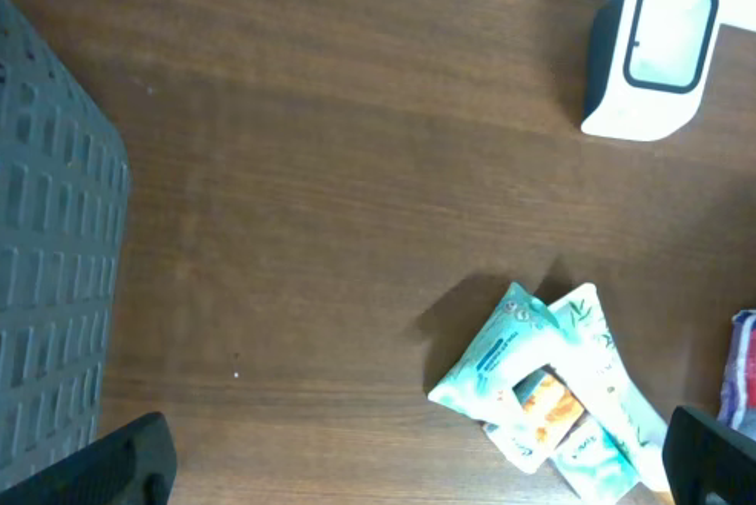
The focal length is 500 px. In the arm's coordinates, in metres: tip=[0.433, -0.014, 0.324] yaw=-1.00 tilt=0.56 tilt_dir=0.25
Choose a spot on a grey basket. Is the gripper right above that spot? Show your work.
Grey basket: pixel (28, 151)
Spot straight below the gripper: (346, 330)
Offset right in the image ≈ -0.152 m
Offset up in the image ≈ 0.091 m
Image right, in the arm's axes = (cos(yaw), sin(yaw)) = (cos(-1.00), sin(-1.00)) = (0.540, -0.841)
Image up, in the arm's axes = (-sin(yaw), cos(yaw)) = (0.841, 0.540)
Move = offset right × image right + offset up × image up = -0.152 × (0.540, -0.841) + 0.091 × (0.841, 0.540) = (-0.006, 0.177) m
Goal = tip + move = (0.433, -0.014) + (-0.006, 0.177) = (0.427, 0.163) m
Distance to move = √((-0.006)² + 0.177²) = 0.177 m
Lined up (within 0.02 m)? 0.177 ≥ 0.02, so no
